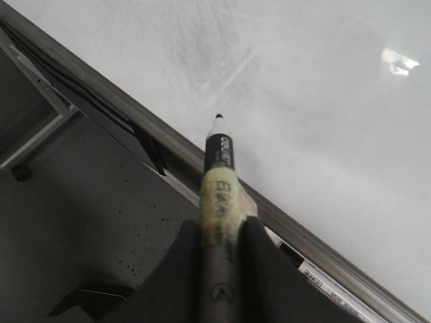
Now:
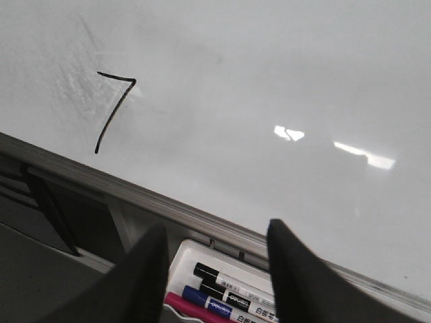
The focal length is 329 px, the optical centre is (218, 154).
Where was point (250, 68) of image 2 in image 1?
out of view
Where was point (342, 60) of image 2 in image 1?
out of view
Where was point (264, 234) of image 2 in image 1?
[385, 289]
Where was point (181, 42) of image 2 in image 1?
[347, 22]
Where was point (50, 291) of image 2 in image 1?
[136, 184]
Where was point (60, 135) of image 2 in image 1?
[168, 100]
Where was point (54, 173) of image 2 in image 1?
[156, 138]
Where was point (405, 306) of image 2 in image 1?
out of view
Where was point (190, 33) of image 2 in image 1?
[364, 13]
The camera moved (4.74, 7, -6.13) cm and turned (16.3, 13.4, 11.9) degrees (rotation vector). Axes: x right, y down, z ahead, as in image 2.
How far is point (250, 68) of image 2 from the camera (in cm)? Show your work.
Match in image 1: out of view, so can't triangulate
Depth by eye ≈ 27.2 cm
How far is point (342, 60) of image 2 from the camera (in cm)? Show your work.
Match in image 1: out of view, so can't triangulate
Depth by eye ≈ 25.1 cm
